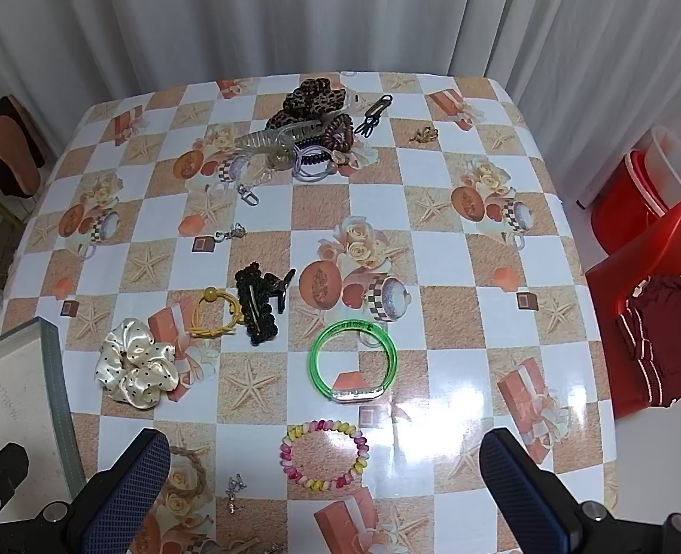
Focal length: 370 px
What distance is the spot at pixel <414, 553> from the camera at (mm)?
~247mm
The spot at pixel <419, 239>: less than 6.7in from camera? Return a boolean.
false
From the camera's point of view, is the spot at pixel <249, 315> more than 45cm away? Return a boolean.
false
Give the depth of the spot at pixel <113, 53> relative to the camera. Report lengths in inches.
~22.6in
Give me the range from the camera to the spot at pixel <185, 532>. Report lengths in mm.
~246mm
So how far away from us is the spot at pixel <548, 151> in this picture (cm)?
~89.8cm
